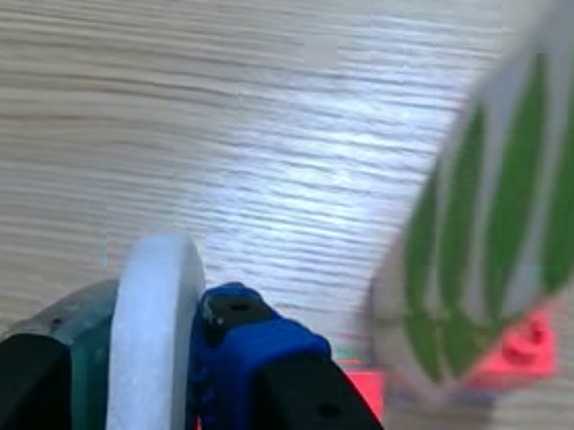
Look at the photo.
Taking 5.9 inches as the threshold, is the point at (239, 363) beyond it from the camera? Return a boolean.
false
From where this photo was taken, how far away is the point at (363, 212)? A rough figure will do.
9 inches or so.
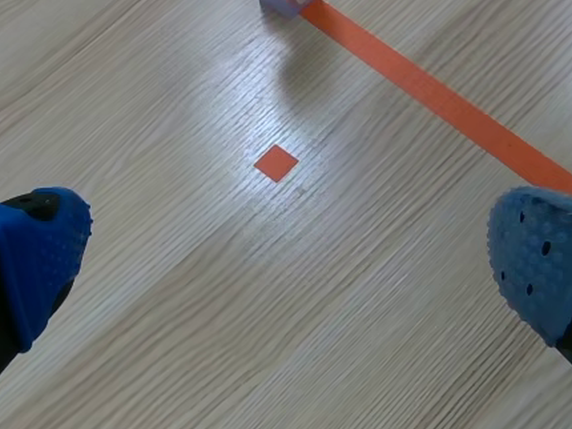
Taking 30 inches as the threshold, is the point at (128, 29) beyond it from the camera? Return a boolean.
false
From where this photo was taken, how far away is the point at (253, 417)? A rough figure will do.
11 inches or so.
